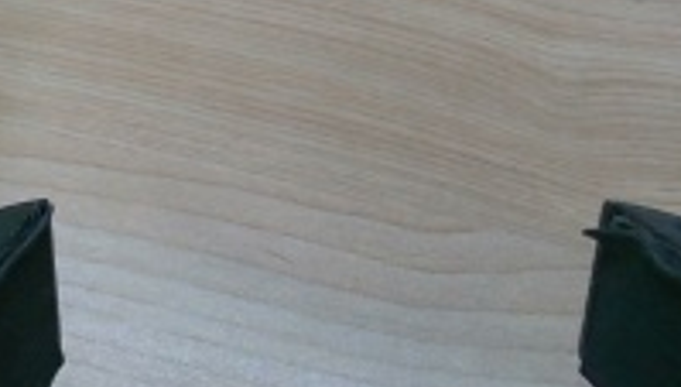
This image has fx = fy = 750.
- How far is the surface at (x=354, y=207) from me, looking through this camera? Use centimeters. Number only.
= 17.5
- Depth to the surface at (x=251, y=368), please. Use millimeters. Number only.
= 154
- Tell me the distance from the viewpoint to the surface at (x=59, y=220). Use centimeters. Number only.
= 16.9
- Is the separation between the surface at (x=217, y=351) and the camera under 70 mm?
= No.
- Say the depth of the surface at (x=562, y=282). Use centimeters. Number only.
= 16.8
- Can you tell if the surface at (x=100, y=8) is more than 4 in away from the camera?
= Yes.
